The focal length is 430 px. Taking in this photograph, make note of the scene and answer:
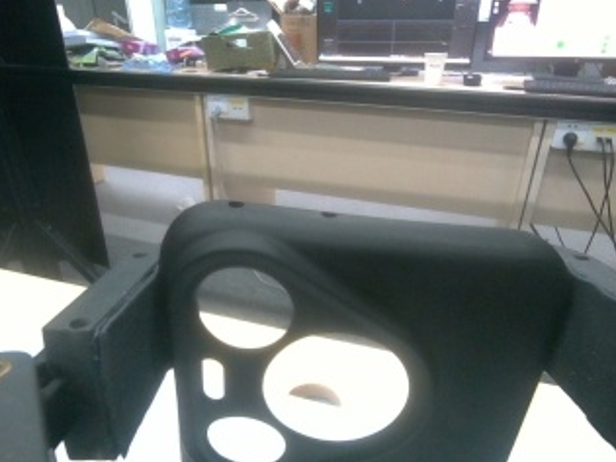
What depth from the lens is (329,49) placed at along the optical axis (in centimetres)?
171.8

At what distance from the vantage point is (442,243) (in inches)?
3.16

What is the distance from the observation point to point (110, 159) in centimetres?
186.5

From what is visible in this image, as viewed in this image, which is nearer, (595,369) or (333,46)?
(595,369)

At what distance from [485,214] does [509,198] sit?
95 millimetres

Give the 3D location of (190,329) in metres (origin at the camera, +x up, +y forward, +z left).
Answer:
(-0.020, 0.086, 0.024)

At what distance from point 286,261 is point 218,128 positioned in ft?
5.364

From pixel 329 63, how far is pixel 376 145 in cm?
47.7

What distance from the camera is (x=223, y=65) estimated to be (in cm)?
158.4

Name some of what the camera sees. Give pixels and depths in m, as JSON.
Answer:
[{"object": "black phone case", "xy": [370, 329], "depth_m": 0.083}, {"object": "wooden bench", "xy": [370, 145], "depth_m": 1.491}]

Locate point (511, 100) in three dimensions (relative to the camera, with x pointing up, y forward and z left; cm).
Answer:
(29.0, 93.8, -45.3)

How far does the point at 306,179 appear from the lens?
1621 millimetres

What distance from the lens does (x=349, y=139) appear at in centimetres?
150.5

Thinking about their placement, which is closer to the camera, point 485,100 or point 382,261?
point 382,261

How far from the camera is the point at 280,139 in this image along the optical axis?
1578 millimetres

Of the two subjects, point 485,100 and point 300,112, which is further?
point 300,112

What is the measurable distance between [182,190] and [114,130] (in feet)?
2.368

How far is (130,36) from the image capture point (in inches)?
76.84
